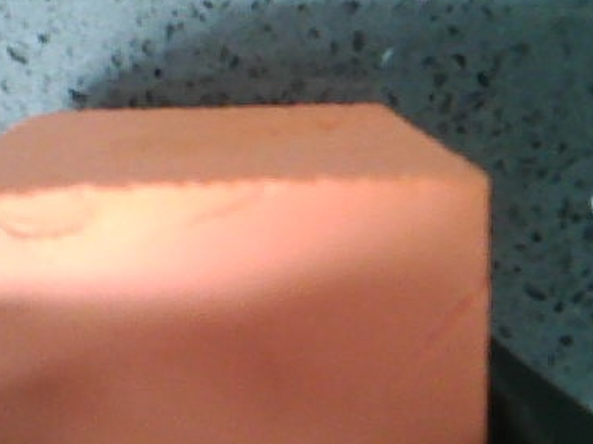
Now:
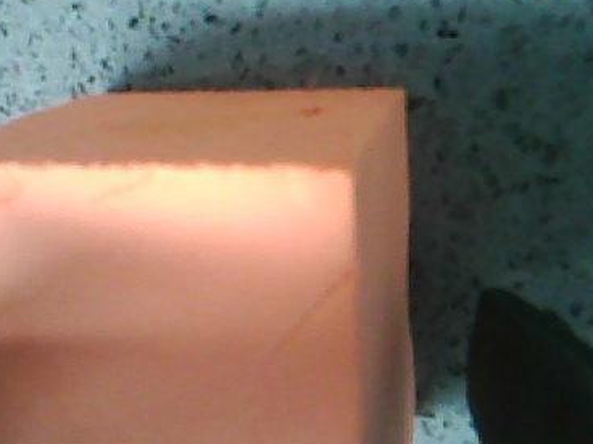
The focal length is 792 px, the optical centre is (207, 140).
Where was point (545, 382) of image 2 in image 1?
on the gripper
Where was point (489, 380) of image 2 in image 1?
on the gripper
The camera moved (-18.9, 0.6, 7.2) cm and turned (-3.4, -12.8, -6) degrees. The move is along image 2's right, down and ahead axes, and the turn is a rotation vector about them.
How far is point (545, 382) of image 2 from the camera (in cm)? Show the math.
Same point in image 1: it moves with the camera, so can't triangulate
Estimated depth ~ 9.2 cm
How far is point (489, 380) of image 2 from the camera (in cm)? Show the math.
Same point in image 1: it moves with the camera, so can't triangulate
Estimated depth ~ 10.8 cm
